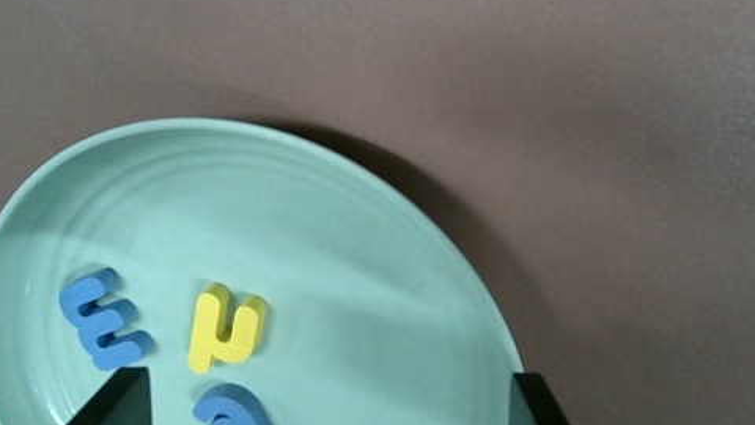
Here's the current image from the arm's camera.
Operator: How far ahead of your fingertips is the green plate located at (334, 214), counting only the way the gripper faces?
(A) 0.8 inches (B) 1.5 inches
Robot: B
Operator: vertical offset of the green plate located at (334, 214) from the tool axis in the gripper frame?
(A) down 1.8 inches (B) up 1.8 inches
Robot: B
